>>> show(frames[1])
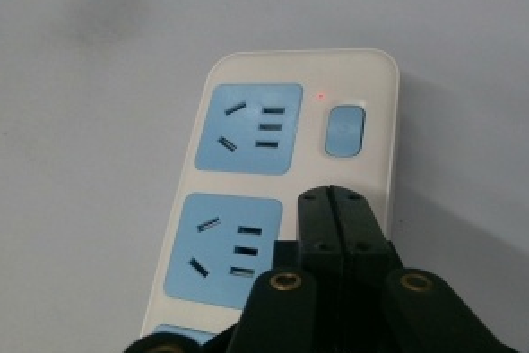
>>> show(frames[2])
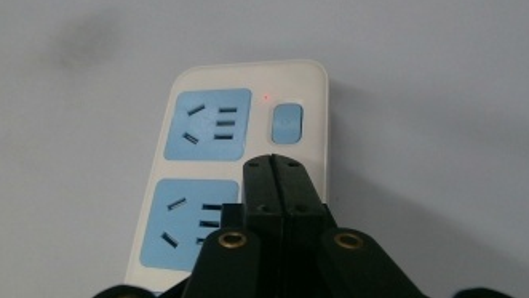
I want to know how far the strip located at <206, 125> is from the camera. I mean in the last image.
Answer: about 14.4 centimetres
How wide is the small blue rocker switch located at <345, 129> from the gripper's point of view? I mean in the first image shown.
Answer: about 1.1 centimetres
